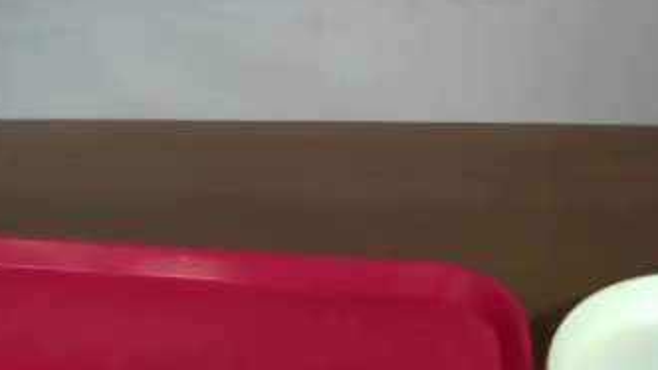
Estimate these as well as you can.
Input: Depth estimate for the point at (x=542, y=313), please.
Output: The range from the camera to the point at (x=542, y=313) is 14.7 in.
Input: I'm trying to figure out if the point at (x=213, y=244) or the point at (x=415, y=84) is closer to the camera. Which?
Output: Of the point at (x=415, y=84) and the point at (x=213, y=244), the one nearer the lens is the point at (x=213, y=244).
Input: Give me the depth of the point at (x=58, y=101).
Output: In camera coordinates, the point at (x=58, y=101) has a depth of 25.7 in.
Input: How far from the camera would you say the point at (x=484, y=339) is?
Output: In this image, the depth of the point at (x=484, y=339) is roughly 13.9 in.
